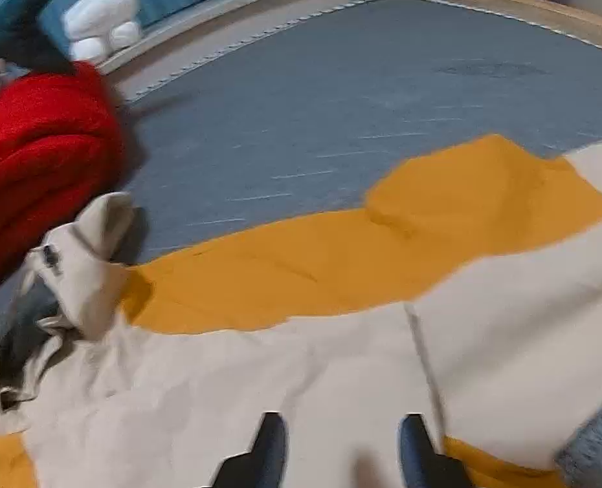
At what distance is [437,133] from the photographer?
39.5cm

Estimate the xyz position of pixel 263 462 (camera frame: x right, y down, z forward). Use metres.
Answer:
(-0.010, 0.054, 0.089)

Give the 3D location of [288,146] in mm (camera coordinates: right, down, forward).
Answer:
(-16, -118, 471)

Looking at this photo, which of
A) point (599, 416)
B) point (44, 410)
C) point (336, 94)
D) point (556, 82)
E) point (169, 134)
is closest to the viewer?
point (599, 416)

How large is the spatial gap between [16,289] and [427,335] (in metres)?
0.595

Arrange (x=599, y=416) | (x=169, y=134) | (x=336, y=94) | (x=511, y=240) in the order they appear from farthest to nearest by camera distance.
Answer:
(x=169, y=134) > (x=336, y=94) > (x=511, y=240) > (x=599, y=416)

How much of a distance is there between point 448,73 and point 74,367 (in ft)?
1.876

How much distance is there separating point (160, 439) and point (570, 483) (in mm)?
254

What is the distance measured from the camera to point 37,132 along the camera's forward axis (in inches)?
18.06

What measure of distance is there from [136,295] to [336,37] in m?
0.698

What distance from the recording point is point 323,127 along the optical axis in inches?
18.80

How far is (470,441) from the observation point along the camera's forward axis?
0.163 meters

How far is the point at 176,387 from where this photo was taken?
258 mm

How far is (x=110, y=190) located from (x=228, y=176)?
0.800 feet

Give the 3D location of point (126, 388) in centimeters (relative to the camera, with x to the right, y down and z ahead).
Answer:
(-13.7, 10.4, 27.1)

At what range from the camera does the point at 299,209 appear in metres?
0.371

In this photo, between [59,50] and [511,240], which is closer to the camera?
[511,240]

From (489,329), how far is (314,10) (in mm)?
1053

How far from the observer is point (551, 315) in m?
0.188

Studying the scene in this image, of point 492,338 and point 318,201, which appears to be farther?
point 318,201

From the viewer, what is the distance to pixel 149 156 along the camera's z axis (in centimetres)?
61.4

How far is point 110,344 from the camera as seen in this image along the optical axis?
293 mm

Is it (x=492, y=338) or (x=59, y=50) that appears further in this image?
(x=59, y=50)
